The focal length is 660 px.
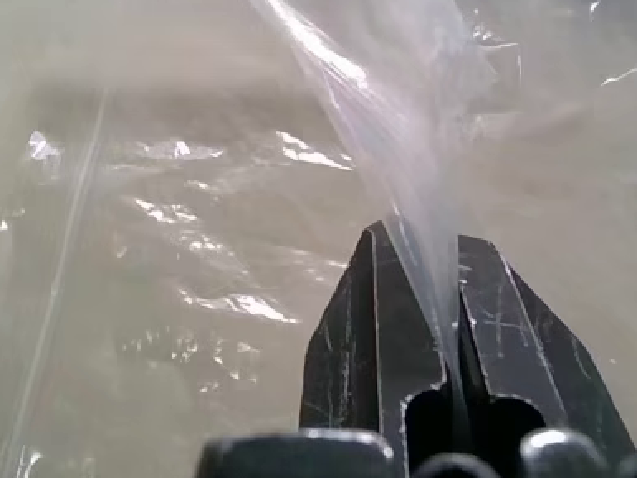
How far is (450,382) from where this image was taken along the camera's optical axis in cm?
6.7

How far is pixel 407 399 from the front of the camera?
0.063 m

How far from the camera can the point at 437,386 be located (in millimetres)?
64

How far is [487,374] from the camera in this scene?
65 millimetres

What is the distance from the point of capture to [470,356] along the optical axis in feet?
0.226

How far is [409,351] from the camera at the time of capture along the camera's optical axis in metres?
0.068

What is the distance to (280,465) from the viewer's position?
0.197 ft

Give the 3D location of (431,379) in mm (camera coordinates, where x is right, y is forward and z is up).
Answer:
(11, 65, -14)

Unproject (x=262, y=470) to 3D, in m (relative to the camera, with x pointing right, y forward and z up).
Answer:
(-0.005, 0.060, -0.021)

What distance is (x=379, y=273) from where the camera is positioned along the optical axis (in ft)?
0.254

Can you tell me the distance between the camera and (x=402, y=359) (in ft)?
0.219
